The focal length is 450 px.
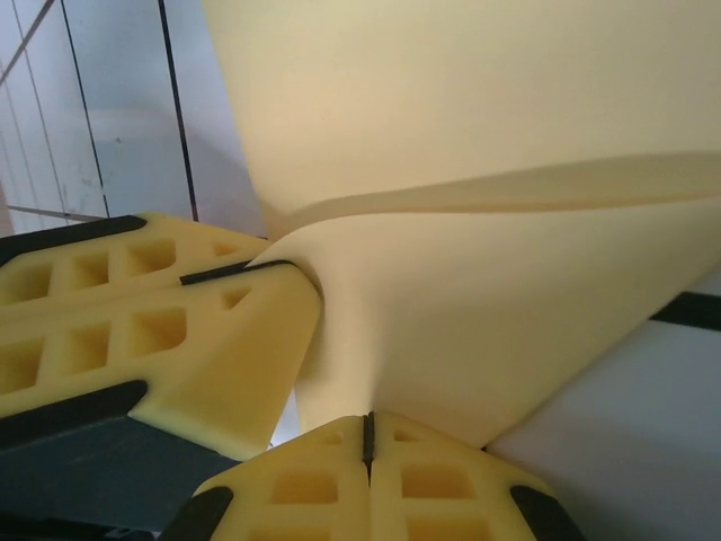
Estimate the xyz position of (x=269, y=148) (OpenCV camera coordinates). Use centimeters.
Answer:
(-2.0, -2.9, 10.1)

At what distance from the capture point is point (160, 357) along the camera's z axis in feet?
0.243

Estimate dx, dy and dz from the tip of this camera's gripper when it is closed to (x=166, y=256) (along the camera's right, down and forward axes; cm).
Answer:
(-4.5, -3.9, 0.5)

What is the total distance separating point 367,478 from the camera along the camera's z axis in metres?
0.065

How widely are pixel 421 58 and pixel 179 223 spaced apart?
6.3 cm

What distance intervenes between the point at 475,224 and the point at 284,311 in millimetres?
42

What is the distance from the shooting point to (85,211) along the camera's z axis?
24.2 centimetres

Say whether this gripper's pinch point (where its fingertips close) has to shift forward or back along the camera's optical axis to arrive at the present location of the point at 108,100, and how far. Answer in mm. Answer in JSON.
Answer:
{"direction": "forward", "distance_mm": 81}

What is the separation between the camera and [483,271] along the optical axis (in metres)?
0.067

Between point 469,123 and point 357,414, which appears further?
point 357,414

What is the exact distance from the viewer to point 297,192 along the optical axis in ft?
0.317

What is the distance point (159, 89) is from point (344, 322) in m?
0.100

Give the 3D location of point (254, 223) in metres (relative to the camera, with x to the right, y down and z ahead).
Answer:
(-0.027, -0.013, 0.114)

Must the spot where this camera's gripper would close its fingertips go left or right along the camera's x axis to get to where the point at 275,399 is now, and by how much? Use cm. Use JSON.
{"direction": "left", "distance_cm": 1.9}

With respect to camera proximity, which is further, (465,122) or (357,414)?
(357,414)

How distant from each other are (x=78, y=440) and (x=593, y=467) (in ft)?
0.247

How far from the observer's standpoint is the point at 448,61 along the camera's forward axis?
2.51 inches

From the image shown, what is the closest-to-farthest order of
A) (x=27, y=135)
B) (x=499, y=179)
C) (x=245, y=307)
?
1. (x=499, y=179)
2. (x=245, y=307)
3. (x=27, y=135)

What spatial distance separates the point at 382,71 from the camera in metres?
0.073

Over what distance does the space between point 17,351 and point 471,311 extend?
0.077m

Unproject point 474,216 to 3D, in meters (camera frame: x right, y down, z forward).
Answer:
(0.017, -0.009, 0.065)

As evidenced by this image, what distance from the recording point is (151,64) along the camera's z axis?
0.449 feet

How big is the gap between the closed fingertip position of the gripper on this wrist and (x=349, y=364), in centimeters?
1.6

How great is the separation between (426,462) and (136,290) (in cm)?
6.1

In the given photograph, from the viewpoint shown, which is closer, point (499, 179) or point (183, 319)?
point (499, 179)

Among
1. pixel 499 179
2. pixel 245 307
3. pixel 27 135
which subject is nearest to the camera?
pixel 499 179

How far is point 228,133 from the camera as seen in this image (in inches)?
4.45
